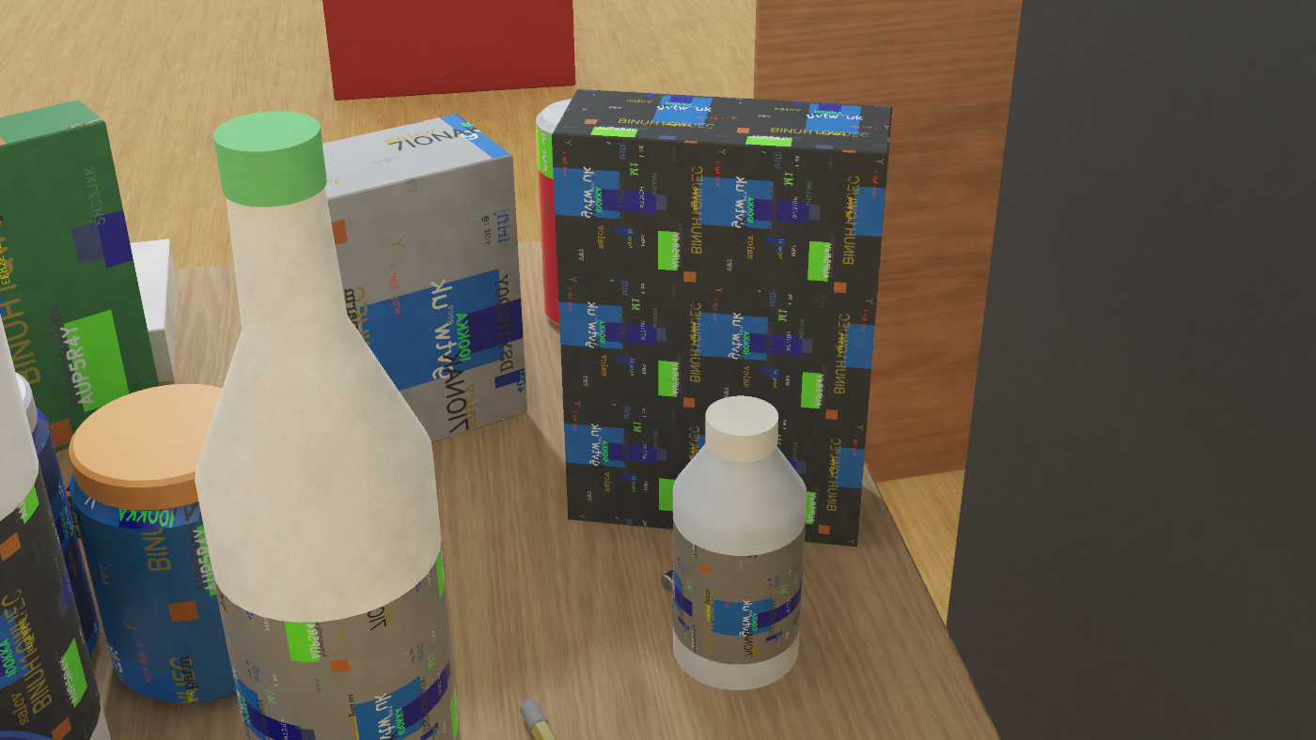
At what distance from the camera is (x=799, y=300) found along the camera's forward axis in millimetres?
695

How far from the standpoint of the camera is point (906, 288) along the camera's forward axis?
2190 mm

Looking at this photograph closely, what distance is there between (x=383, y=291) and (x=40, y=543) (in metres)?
0.265

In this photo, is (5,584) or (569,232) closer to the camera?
(5,584)

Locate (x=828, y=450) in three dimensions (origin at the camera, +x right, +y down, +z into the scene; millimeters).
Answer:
(81, 38, 734)

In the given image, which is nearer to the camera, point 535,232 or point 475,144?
point 475,144

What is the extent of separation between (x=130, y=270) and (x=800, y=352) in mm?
364

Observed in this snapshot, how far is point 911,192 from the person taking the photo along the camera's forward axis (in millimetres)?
2110

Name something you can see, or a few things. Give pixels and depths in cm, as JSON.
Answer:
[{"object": "bottle", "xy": [317, 479], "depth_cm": 46.8}, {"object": "box", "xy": [715, 290], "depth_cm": 69.9}]

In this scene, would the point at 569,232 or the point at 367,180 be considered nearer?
the point at 569,232

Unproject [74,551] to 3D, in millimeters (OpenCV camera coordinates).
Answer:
(-253, 79, 670)

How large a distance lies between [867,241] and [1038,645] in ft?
1.741

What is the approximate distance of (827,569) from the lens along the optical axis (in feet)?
2.451

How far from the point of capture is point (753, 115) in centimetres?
68.8

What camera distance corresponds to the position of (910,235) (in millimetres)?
2145

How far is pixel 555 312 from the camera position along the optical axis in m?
0.941

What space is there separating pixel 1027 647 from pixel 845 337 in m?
0.511

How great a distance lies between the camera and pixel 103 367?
831mm
